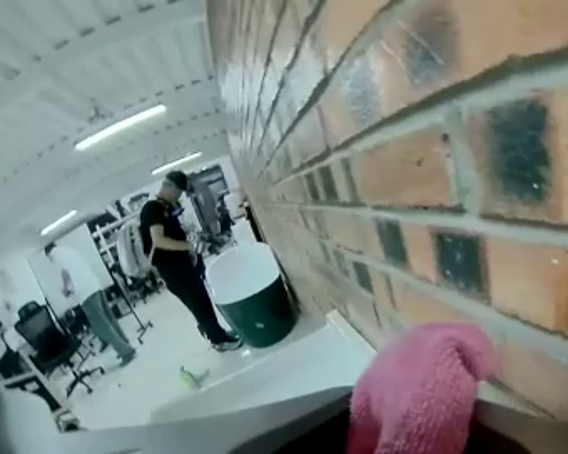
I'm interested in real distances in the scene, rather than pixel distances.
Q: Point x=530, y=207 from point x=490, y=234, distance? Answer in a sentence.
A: It's about 28 mm.
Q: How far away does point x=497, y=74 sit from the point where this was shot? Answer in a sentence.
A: I'd estimate 68 mm.
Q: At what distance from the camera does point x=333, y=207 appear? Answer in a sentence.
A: I'd say 328 mm.
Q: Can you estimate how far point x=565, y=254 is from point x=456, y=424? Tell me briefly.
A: About 78 mm apart.
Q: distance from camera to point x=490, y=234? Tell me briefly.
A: Looks like 94 mm.
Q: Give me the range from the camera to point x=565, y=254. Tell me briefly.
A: Somewhere near 56 mm.
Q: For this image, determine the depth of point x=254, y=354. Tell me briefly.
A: About 2224 mm from the camera.
